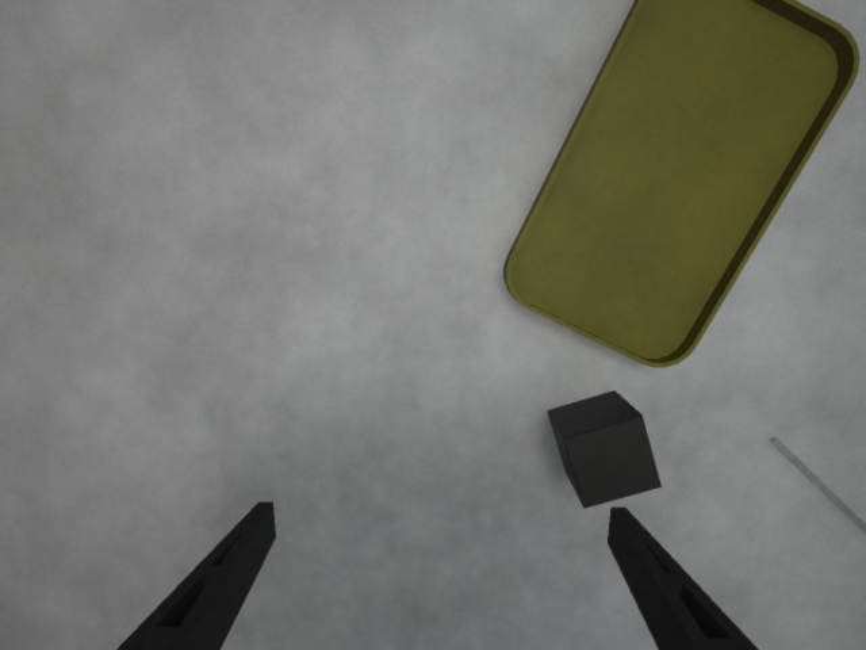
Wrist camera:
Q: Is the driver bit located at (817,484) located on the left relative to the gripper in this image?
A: No
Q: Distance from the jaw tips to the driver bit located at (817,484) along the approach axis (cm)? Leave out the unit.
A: 8.2
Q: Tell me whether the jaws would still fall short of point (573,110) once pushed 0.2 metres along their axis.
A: No
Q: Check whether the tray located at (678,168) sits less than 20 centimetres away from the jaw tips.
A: Yes
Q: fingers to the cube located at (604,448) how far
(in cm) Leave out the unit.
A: 8.6
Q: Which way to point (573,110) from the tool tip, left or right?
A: right
